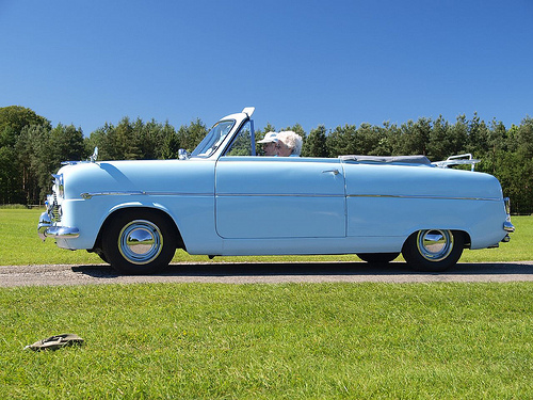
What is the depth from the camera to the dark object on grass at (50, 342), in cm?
298.8
